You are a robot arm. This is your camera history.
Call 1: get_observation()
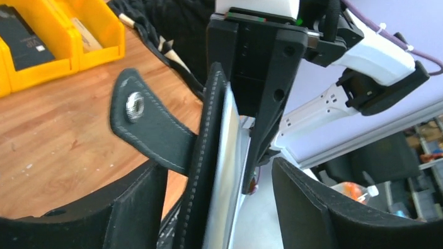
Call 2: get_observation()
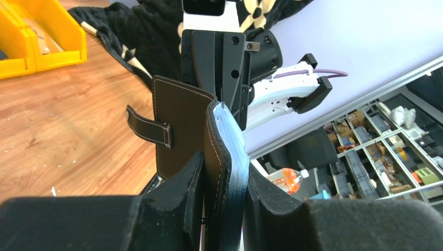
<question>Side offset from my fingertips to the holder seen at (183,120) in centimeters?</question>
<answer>3.5 cm left.</answer>
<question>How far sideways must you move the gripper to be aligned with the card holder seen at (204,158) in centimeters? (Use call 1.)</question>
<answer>0.5 cm left.</answer>
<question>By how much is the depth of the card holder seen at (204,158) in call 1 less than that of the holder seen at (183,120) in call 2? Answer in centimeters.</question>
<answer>8.2 cm.</answer>
